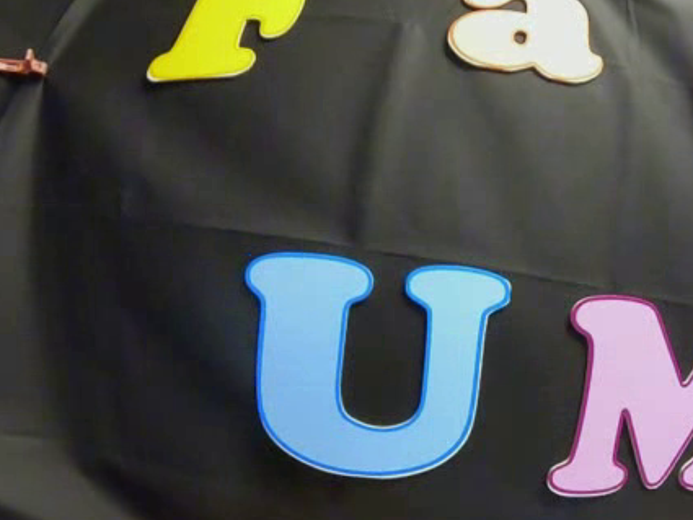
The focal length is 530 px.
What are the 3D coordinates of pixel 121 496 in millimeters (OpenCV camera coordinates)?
(-382, 394, 705)

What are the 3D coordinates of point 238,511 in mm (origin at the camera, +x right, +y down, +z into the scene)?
(-179, 405, 689)

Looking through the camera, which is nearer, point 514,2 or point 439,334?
point 439,334

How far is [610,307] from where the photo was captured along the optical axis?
632mm

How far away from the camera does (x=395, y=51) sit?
73.0 centimetres

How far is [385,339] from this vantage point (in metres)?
0.670

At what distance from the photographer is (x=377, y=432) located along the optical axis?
0.651 metres

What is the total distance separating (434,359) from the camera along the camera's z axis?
2.137 feet

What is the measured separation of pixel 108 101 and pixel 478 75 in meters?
0.592

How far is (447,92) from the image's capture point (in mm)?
711

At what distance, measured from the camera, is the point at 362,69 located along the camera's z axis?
73.0cm

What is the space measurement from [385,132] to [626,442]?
591mm

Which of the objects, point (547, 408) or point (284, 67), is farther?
point (284, 67)

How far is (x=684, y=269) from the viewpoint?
2.062 feet

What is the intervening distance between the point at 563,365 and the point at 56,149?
0.897 m

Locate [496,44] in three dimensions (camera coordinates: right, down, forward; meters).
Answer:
(0.207, -0.385, 0.732)

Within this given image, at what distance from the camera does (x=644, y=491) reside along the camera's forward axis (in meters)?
0.593

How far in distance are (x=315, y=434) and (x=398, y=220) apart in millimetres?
336

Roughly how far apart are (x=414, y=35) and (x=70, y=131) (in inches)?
23.01

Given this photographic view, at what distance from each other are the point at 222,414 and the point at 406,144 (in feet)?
1.600
